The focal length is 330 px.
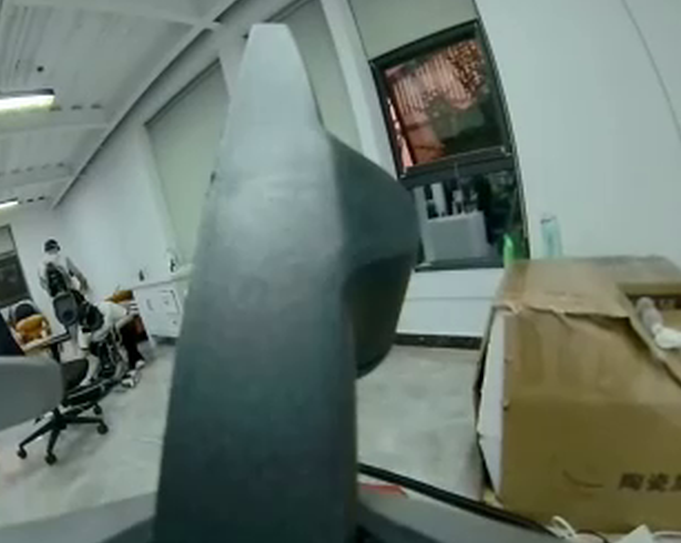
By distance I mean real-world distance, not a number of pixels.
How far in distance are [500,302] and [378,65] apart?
1.920 metres

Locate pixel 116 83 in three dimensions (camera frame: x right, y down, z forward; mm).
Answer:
(-2164, -2003, 2726)

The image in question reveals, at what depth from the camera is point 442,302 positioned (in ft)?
6.706

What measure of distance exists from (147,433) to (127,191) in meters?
3.095

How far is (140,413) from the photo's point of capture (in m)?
1.829

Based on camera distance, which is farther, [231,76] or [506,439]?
[231,76]

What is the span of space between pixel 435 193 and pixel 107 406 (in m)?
2.793

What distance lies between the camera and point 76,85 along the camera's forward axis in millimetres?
2419

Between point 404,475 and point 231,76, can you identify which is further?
point 231,76

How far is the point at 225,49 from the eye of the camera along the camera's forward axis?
2.401 metres

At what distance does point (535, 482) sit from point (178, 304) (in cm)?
282.0

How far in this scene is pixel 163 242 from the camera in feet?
10.983

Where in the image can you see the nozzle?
(269, 337)

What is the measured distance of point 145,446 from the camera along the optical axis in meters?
1.456

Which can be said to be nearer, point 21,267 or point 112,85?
point 112,85

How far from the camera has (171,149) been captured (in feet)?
10.349

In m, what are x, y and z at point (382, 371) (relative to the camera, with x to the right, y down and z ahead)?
(0.260, 0.585, 1.937)

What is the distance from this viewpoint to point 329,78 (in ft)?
7.240
